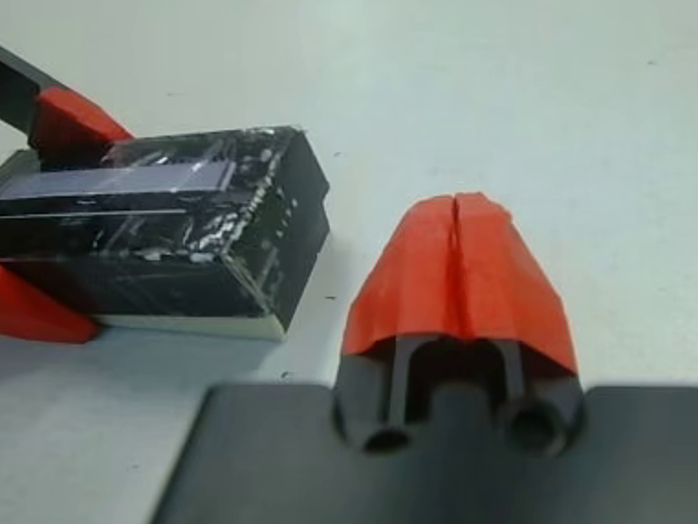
What's the z-distance of the box located at (198, 321) from the camera? Measure in inches.

5.9

Is the gap between the camera and point (173, 151) smaller than 10 inches? Yes or no?

yes

So which is further, point (26, 242) or point (255, 8)?

point (255, 8)

Give me the depth of point (306, 4). Measure in inches.

11.3

What's the camera's distance to point (209, 308)? Measure in inches.

5.6

What depth does the camera see point (105, 506) at? Measure in inches.

5.1

is point (127, 416) closer than 9 inches to the camera
Yes or no?

yes

Measure the straight-line distance from the box located at (198, 321) to point (173, 151). Measure in inches.

1.9

